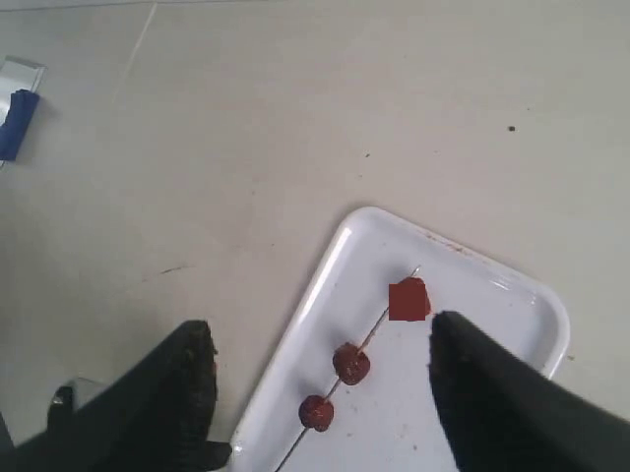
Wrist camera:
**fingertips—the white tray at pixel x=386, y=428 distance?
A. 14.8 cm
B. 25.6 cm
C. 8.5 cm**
B. 25.6 cm

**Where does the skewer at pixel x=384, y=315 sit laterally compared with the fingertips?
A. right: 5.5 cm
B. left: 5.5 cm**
A. right: 5.5 cm

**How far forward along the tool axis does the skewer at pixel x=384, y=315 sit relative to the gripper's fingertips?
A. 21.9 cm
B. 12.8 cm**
A. 21.9 cm

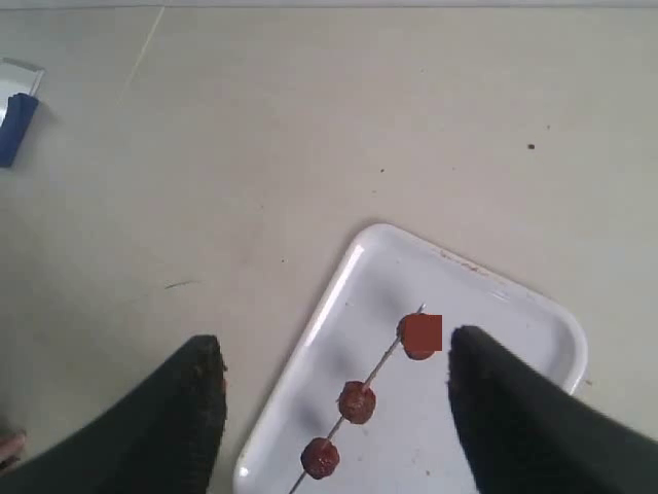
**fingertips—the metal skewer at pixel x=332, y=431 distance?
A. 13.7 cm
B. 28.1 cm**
B. 28.1 cm

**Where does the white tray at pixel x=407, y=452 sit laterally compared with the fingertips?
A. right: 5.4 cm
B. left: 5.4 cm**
A. right: 5.4 cm

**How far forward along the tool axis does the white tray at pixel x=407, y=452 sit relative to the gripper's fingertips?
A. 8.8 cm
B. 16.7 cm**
B. 16.7 cm

